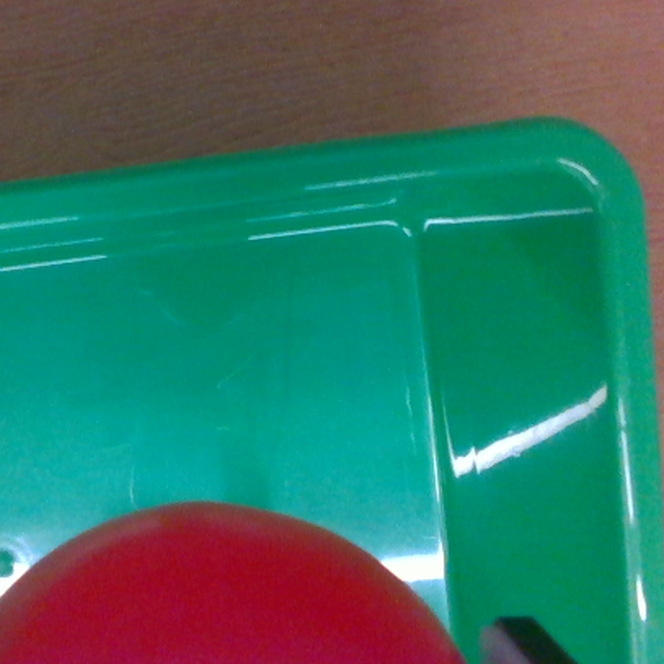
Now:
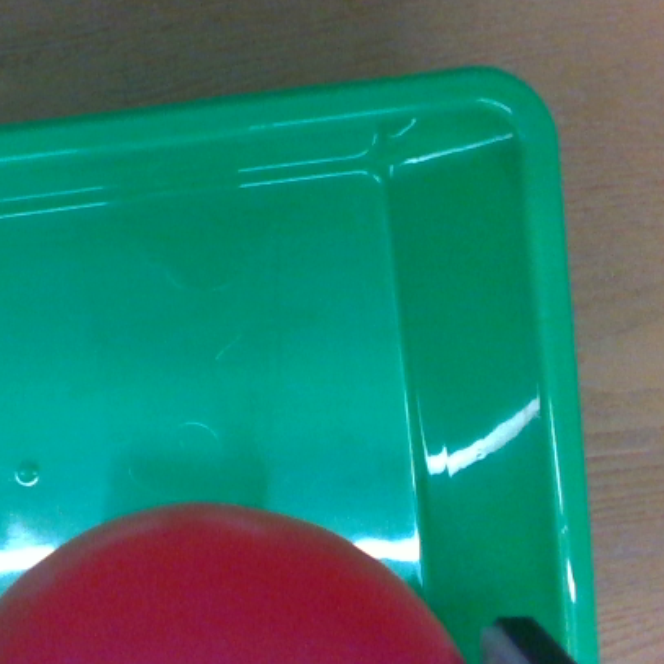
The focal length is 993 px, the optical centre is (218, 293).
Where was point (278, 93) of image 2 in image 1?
[299, 150]
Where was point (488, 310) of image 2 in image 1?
[549, 403]
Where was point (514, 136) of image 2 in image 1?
[592, 203]
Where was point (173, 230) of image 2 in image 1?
[171, 289]
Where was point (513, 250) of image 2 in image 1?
[585, 338]
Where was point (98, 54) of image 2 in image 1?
[84, 86]
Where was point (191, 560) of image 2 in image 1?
moved
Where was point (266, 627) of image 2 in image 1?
moved
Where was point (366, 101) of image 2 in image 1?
[408, 161]
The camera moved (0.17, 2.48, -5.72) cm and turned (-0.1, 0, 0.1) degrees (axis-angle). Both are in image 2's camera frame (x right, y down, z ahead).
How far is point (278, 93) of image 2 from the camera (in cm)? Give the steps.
In image 1: (299, 150)
Lens distortion: small
Without the rotation = (299, 150) rotated by (0.1, 0, -0.1) degrees = (299, 148)
Shift in y = 148 - 93 = 55 px
Pixels from centre = 148 - 293 = -145 px
Depth = (focal length · move down - pixels from centre · move ahead) / shift = (993 · 2.48 - (-145) · (-5.72)) / 55 = (2462.64 - 829.4) / 55 = 1633.24 / 55 = 29.7 cm
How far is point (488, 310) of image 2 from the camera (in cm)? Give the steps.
In image 1: (549, 403)
Lens distortion: small
Without the rotation = (549, 403) rotated by (0.1, 0, -0.1) degrees = (549, 401)
Shift in y = 401 - 310 = 91 px
Pixels from centre = 401 - 293 = 108 px
Depth = (focal length · move down - pixels from centre · move ahead) / shift = (993 · 2.48 - 108 · (-5.72)) / 91 = (2462.64 - (-617.76)) / 91 = 3080.4 / 91 = 33.9 cm
